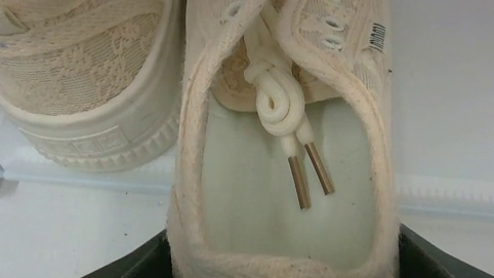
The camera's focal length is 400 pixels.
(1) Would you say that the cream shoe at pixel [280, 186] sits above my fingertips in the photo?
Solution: yes
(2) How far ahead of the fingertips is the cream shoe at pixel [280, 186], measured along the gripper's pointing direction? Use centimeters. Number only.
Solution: 1.5
